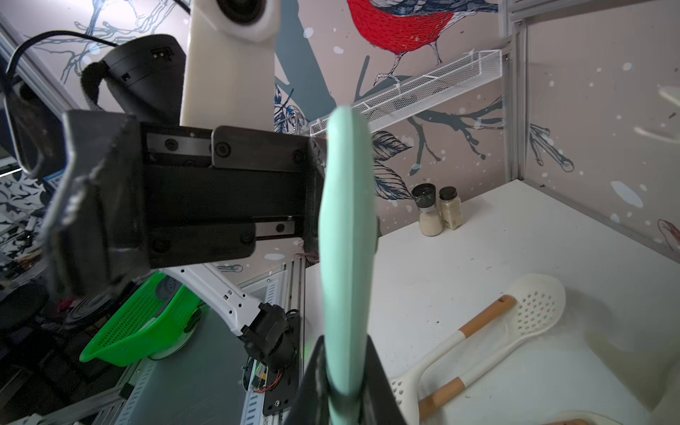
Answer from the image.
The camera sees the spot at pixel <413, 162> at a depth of 72.2 cm.
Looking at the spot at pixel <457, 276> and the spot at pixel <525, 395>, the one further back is the spot at pixel <457, 276>.
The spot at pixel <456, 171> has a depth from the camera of 74.9 cm.
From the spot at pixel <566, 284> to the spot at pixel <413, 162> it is 43.3 cm.
